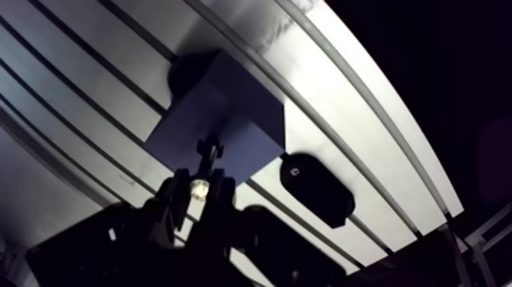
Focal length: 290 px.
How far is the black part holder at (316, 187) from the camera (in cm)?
29.7
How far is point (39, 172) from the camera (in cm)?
32.0
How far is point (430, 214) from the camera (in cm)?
32.2
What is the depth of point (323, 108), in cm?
25.4
